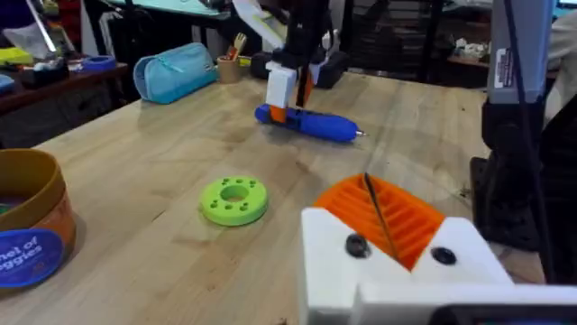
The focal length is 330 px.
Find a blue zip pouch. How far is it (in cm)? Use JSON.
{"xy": [173, 72], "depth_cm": 75.7}
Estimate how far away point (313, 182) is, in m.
0.510
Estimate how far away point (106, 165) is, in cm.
53.7
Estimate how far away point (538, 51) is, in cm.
34.1
